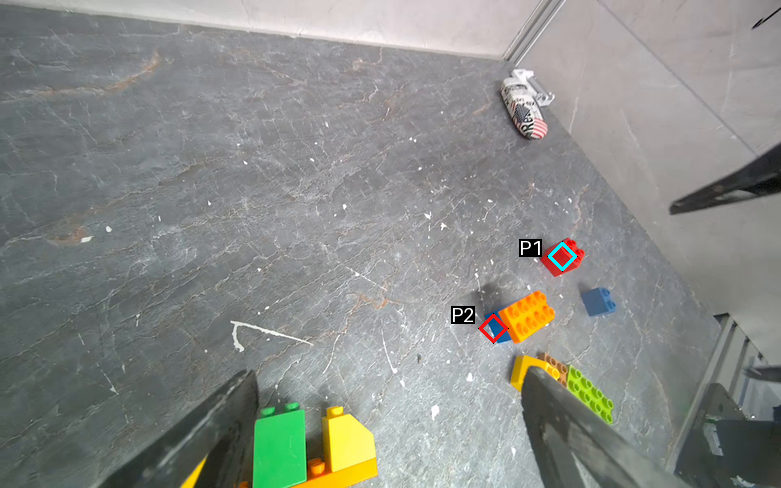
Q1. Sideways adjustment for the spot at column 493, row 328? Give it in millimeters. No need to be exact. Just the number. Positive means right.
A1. +120

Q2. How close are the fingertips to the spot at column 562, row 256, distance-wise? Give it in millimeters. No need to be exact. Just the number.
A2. 370

